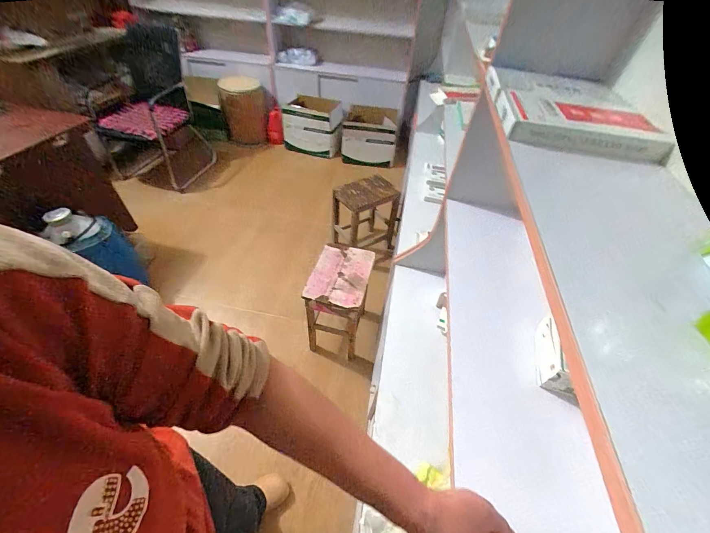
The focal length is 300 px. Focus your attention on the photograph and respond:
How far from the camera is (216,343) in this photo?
0.912 feet

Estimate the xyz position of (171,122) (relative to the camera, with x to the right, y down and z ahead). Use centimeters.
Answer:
(-101.8, -79.9, 168.3)

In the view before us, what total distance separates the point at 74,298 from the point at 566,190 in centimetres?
61.6

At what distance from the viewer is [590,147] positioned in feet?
1.44

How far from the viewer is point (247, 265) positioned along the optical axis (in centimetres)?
209.8

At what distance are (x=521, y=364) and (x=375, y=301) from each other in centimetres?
100.6

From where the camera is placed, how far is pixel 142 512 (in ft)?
0.65

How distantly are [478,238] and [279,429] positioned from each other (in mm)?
779

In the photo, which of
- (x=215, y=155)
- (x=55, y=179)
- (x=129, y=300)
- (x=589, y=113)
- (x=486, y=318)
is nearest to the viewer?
(x=129, y=300)

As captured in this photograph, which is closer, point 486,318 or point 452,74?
point 486,318

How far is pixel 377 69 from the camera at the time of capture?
6.462ft

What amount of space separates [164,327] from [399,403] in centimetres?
67.4

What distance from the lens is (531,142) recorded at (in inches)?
17.51

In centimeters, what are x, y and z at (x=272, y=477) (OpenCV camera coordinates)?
(-28.2, 72.6, 104.6)

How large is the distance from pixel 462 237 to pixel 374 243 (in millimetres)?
942

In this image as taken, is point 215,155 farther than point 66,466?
Yes

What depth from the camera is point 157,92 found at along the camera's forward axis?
147.2 cm

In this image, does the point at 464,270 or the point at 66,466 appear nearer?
the point at 66,466

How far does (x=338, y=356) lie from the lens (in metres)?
1.38

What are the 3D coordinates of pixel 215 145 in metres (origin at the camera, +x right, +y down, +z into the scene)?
(-0.927, -0.802, 2.021)

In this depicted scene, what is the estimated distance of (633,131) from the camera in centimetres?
42.3

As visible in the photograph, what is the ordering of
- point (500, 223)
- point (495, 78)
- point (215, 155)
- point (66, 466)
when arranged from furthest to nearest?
point (215, 155) > point (500, 223) > point (495, 78) > point (66, 466)

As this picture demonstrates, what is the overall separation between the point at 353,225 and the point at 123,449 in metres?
1.68
